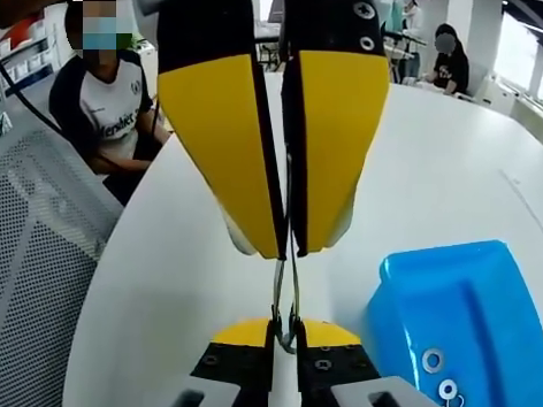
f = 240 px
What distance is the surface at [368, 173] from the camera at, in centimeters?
Roughly 27.2 centimeters.
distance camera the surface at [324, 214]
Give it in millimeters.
Roughly 55 millimeters.
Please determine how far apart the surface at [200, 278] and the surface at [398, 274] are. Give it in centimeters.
Roughly 14.1 centimeters.
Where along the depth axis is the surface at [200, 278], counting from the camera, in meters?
Roughly 0.179 meters.
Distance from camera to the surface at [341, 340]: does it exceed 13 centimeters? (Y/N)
N.
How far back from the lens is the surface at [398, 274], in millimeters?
Roughly 123 millimeters.
